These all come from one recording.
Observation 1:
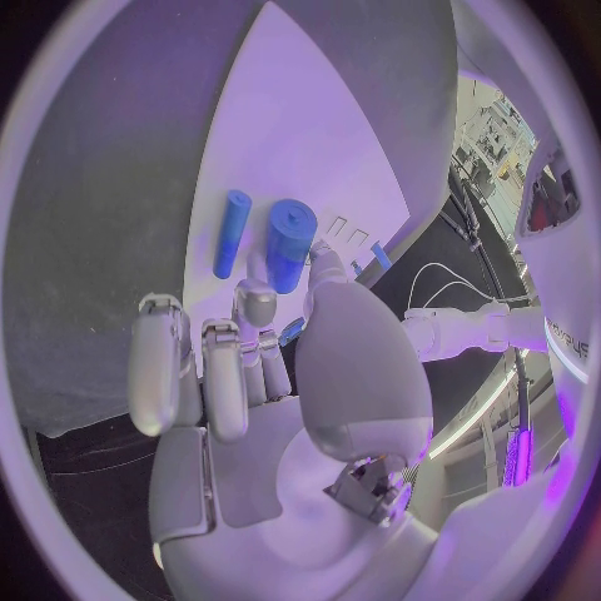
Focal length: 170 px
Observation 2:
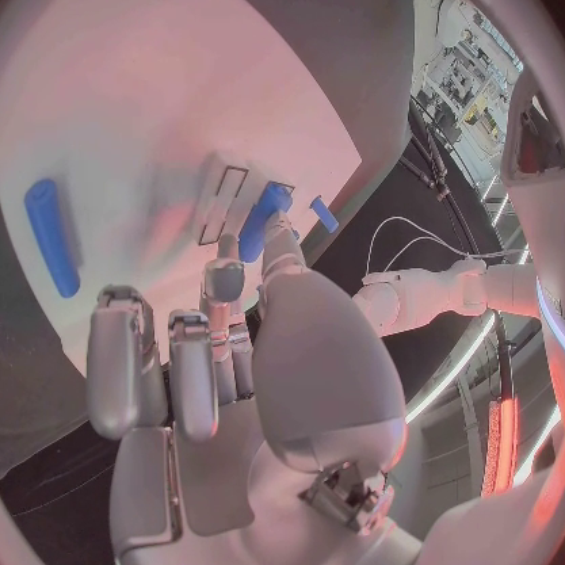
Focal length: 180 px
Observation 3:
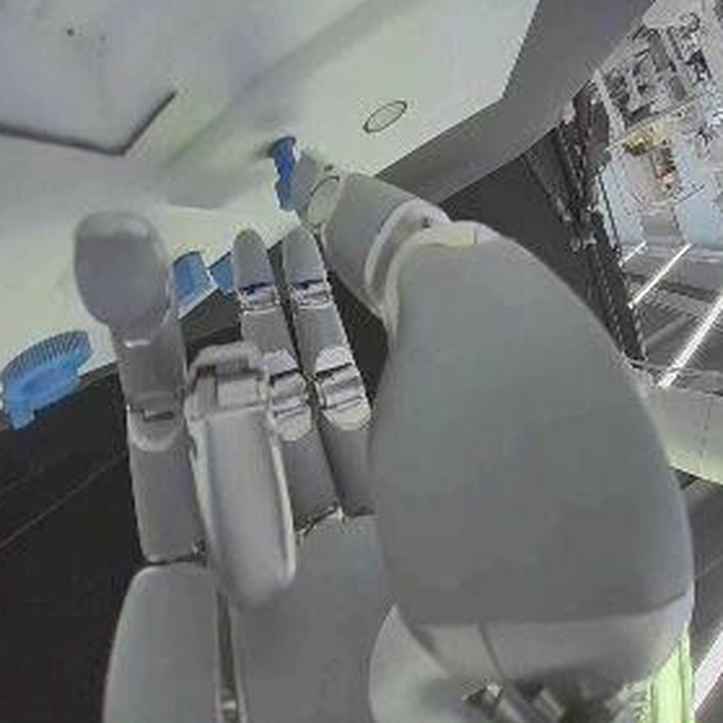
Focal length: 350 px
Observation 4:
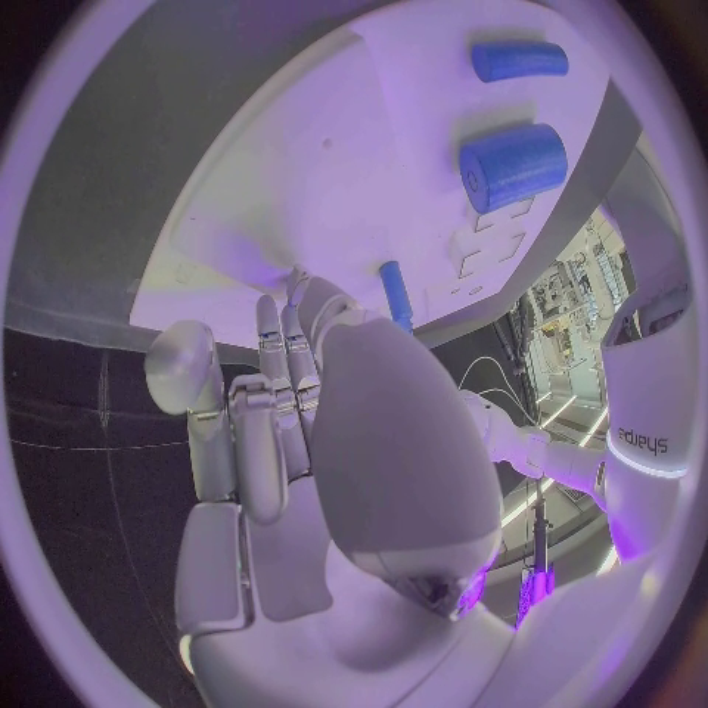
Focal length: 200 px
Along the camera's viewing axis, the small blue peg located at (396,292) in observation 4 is 14.2 centimetres out.
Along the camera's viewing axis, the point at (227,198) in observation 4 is 7.4 centimetres out.
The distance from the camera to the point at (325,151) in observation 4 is 7.1 centimetres.
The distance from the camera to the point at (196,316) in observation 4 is 15.3 centimetres.
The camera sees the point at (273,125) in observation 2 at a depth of 10.6 centimetres.
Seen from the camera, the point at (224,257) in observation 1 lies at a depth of 9.9 centimetres.
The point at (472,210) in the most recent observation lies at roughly 11.7 centimetres from the camera.
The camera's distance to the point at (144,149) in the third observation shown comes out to 8.1 centimetres.
